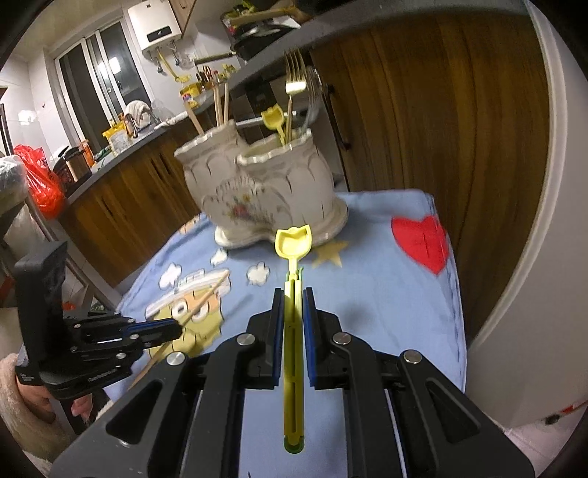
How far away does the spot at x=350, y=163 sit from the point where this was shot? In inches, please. about 19.2 inches
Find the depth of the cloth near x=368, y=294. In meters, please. about 0.183 meters
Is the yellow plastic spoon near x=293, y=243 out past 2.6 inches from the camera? yes
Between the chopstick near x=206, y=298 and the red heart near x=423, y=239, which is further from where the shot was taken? the chopstick
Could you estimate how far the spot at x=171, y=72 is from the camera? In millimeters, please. about 1247 millimeters
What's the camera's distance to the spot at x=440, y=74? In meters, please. about 0.189 meters
